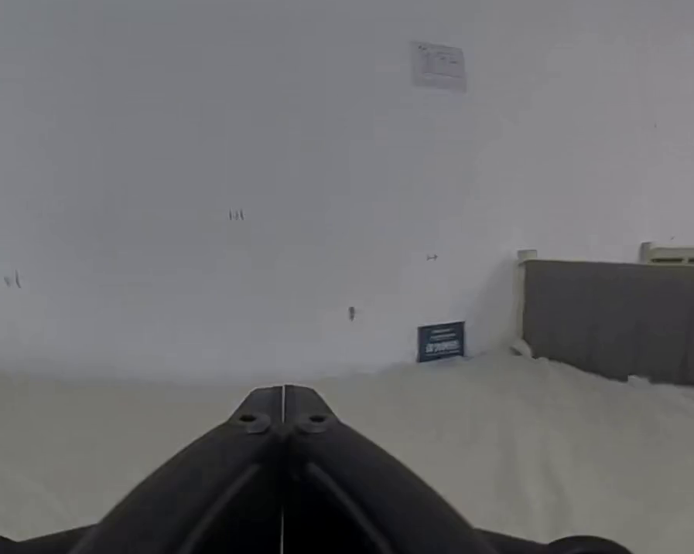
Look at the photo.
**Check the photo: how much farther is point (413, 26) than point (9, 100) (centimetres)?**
39 cm

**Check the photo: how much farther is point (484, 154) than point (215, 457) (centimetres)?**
136 cm

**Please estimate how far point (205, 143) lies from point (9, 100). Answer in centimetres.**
61 cm

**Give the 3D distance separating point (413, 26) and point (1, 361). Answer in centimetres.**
168 cm

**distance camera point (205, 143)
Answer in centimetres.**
114 cm

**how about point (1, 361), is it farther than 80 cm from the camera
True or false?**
true

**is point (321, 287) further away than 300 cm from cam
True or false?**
false

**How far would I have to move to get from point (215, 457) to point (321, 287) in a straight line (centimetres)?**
120 cm

